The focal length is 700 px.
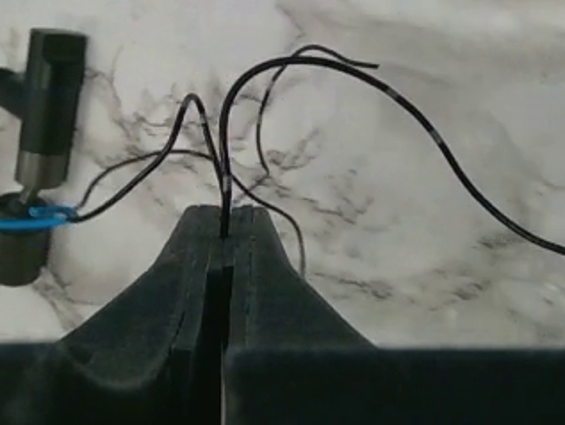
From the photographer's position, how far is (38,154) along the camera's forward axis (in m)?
0.326

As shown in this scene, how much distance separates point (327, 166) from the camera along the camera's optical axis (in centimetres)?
24.9

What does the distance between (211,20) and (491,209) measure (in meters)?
0.134

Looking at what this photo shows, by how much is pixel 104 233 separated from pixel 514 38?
20.9 cm

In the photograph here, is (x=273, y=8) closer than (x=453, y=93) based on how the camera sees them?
No

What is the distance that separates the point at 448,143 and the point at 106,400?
0.190 m

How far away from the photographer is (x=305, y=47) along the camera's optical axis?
248mm

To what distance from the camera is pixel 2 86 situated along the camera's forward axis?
341 millimetres

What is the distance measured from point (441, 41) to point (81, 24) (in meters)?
0.187

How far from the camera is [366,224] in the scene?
0.242 metres

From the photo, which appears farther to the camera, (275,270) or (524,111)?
(524,111)

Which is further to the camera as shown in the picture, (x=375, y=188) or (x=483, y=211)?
(x=375, y=188)

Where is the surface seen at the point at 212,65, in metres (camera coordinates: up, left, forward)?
(0.059, 0.028, 0.277)

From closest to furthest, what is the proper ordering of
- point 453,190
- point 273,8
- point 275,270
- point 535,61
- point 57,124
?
point 275,270 < point 535,61 < point 453,190 < point 273,8 < point 57,124

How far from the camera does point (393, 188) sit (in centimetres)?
23.4

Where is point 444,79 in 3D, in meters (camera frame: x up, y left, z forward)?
(0.042, -0.051, 0.218)

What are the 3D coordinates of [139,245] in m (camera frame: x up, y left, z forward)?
(-0.014, 0.064, 0.317)

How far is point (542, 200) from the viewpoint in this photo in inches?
8.04

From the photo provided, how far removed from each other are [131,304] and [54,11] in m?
0.287

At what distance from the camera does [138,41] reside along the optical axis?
0.993 ft

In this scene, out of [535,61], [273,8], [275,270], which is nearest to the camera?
[275,270]

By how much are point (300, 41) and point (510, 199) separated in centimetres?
9.2

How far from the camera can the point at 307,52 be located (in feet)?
0.814
